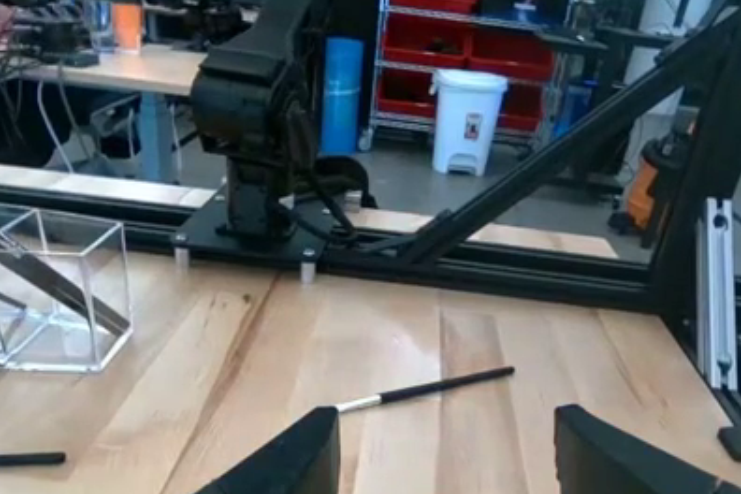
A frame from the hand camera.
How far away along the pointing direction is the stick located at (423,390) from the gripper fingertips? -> It's 10 in.
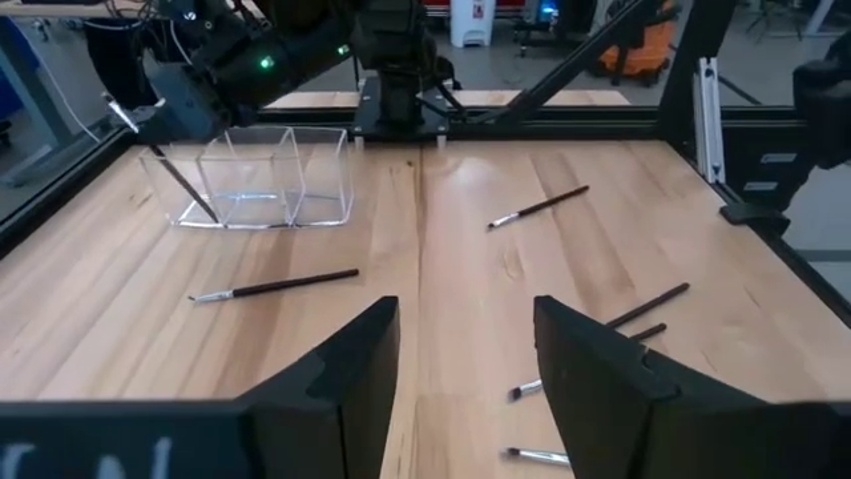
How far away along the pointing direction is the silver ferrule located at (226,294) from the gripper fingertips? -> It's 9 in.
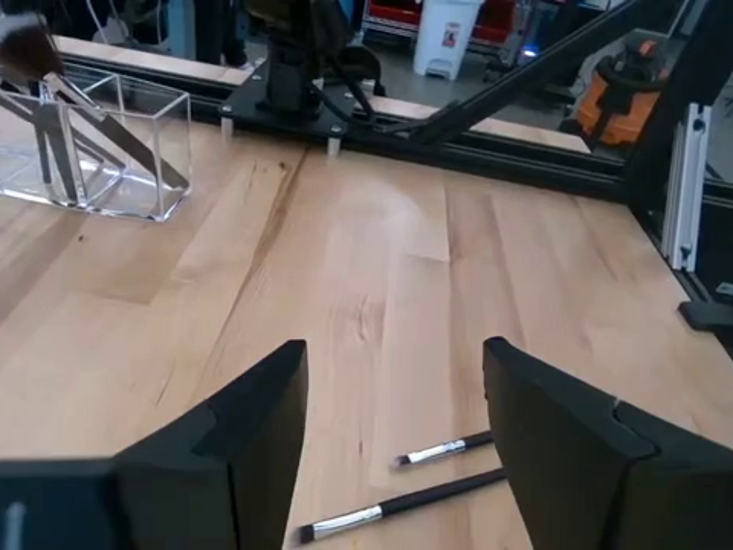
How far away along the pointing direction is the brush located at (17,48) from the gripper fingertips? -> It's 8 in.
